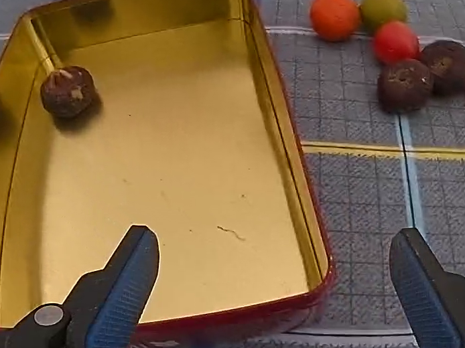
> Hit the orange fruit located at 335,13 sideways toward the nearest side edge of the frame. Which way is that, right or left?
Right
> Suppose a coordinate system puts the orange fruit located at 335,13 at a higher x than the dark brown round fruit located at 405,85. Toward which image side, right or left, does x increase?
Left
